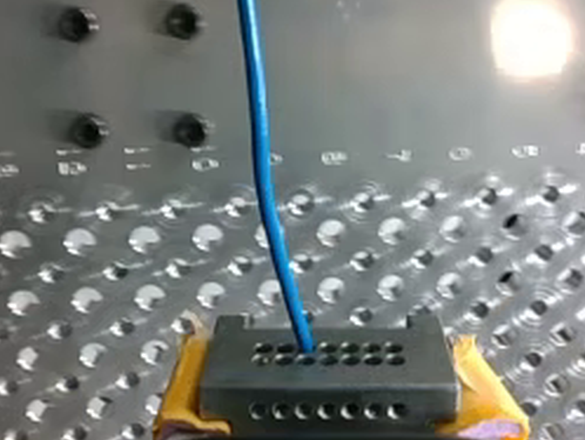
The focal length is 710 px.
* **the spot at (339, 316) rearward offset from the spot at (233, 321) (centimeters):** 11
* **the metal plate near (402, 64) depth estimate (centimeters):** 21
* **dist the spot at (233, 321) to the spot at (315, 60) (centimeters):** 11
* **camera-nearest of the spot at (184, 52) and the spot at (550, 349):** spot at (184, 52)
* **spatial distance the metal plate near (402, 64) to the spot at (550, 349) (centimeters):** 11
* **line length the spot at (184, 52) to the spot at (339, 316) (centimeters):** 10
